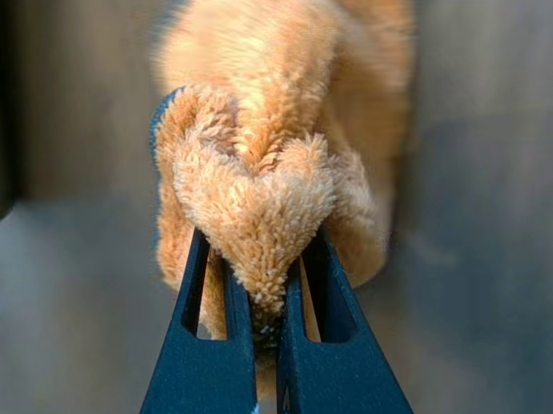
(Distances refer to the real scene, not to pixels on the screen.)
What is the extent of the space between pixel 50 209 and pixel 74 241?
0.034 meters

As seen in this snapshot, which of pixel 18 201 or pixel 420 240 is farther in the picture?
pixel 18 201

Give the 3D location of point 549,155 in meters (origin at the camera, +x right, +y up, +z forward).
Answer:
(0.083, 0.016, 0.152)

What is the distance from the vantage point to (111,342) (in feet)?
1.200

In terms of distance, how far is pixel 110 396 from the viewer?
0.407m

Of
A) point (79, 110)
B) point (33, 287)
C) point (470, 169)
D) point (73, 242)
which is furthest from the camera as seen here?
point (33, 287)

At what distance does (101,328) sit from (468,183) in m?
0.314

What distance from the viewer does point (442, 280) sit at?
0.187 meters

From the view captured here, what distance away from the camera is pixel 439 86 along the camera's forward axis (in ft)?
0.531

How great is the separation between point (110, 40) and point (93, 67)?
2.4 centimetres

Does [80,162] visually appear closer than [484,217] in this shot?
No

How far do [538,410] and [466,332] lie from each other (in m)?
0.037

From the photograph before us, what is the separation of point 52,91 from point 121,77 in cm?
7.1

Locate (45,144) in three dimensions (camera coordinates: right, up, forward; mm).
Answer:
(-166, 45, 313)

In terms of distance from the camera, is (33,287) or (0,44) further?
(33,287)

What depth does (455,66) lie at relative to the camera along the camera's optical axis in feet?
0.513

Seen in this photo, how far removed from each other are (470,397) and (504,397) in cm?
1.3

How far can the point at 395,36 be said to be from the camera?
0.496ft

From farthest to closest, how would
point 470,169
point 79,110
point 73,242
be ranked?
1. point 73,242
2. point 79,110
3. point 470,169

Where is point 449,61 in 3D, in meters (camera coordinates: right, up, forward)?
(0.055, 0.047, 0.157)

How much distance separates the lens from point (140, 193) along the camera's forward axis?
0.902 ft

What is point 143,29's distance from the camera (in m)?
0.225

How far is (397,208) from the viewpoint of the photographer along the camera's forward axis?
187 millimetres
